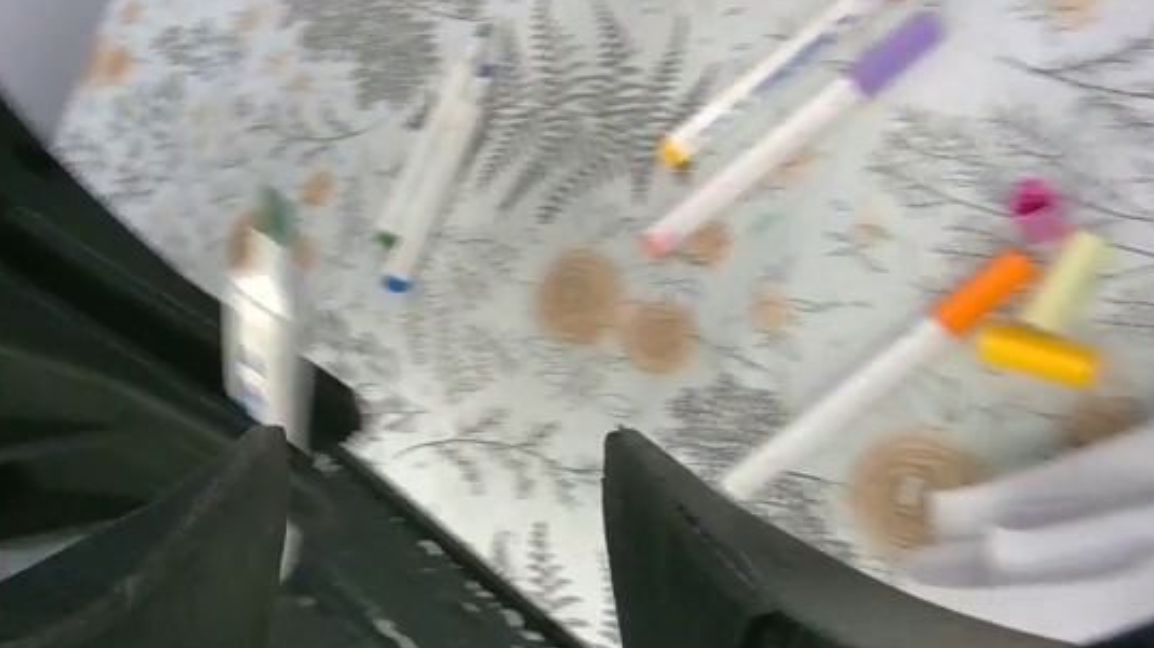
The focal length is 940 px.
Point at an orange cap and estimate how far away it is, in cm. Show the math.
Pixel: (1008, 272)
Edges: (941, 325), (1025, 258)
Apparent size = sqrt((1025 - 941)**2 + (325 - 258)**2) = 107 px
Physical size ~ 3.0 cm
Distance from the camera = focal length * physical size / apparent size = 940 * 3.0 / 107 = 26.4 cm
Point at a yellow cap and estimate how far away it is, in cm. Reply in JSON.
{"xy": [1015, 347], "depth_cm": 27.3}
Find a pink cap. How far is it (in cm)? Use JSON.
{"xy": [1040, 218], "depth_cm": 26.1}
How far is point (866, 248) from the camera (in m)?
0.313
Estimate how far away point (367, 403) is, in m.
0.443
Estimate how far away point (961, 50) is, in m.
0.305
